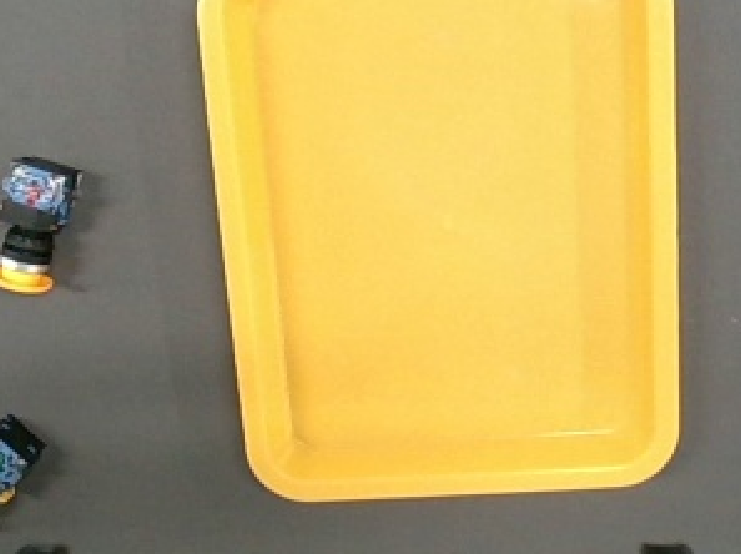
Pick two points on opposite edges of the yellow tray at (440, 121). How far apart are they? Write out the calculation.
True size: about 26.1 cm
Edge pixels: (223, 230), (674, 200)
Size in the image = sqrt((674 - 223)^2 + (230 - 200)^2) = 452 px
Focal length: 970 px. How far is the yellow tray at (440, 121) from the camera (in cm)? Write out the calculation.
Distance = focal length * true size / size in the image = 970 * 26.1 / 452 = 56.0 cm
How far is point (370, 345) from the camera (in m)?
0.606
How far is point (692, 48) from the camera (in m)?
0.563
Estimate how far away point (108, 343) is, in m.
0.619
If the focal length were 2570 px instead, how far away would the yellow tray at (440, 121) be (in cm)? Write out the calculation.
Distance = focal length * true size / size in the image = 2570 * 26.1 / 452 = 148.4 cm
